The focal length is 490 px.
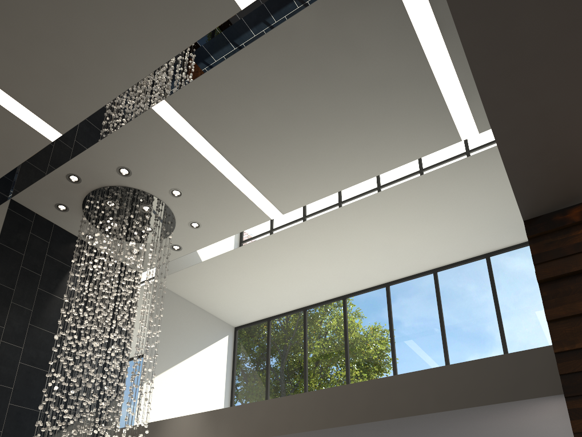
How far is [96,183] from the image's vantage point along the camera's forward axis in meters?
6.88

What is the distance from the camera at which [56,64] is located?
217 inches

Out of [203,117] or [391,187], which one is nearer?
[203,117]

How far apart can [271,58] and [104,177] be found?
2807mm

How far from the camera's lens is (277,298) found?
30.6 ft

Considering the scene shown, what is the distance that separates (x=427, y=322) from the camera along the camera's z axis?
8005mm

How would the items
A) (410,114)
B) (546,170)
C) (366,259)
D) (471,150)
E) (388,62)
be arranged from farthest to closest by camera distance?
(366,259) > (471,150) > (410,114) > (388,62) > (546,170)

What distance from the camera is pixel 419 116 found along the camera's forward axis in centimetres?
598

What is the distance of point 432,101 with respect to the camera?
5.82 m

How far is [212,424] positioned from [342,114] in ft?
14.1

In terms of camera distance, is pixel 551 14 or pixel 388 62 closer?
pixel 551 14

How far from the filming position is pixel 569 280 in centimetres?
207

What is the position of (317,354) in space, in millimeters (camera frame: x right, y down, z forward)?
(496, 2477, 8858)

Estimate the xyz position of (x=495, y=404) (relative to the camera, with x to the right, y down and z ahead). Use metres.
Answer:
(2.04, 1.80, 4.60)

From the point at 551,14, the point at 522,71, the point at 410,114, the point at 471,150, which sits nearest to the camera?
the point at 551,14

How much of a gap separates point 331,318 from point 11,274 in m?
5.28

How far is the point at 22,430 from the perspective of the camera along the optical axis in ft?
19.1

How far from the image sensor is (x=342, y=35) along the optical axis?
524 cm

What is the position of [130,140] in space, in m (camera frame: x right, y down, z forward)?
(-1.93, -0.89, 6.29)

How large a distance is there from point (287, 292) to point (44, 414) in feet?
15.0

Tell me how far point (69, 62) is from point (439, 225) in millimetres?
5169

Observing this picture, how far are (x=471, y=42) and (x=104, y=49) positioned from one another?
4545mm

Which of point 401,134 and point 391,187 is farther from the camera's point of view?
point 391,187
